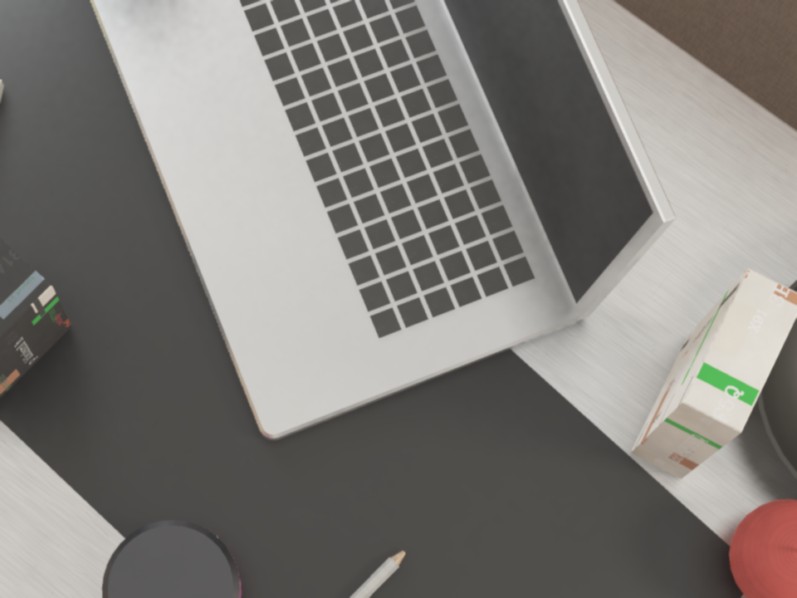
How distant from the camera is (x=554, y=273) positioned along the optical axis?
4.202 feet

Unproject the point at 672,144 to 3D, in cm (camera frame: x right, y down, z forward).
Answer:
(18.6, -10.5, 132.0)

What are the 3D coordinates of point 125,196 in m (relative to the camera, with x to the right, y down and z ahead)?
(-0.181, -0.068, 1.290)

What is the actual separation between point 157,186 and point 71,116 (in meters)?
0.08

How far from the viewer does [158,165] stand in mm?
1284

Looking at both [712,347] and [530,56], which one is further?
[530,56]

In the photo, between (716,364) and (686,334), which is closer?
(716,364)

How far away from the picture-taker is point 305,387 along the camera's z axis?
1.25 m

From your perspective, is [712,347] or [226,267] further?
[226,267]

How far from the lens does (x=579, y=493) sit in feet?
4.13

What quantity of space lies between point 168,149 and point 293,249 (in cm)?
10.8

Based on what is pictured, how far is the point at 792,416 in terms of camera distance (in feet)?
4.16

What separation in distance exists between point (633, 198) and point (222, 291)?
0.977ft

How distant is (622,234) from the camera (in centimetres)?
114.7

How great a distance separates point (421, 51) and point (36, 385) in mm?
340

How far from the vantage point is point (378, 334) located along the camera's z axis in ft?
4.14

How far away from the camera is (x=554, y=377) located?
127.7cm
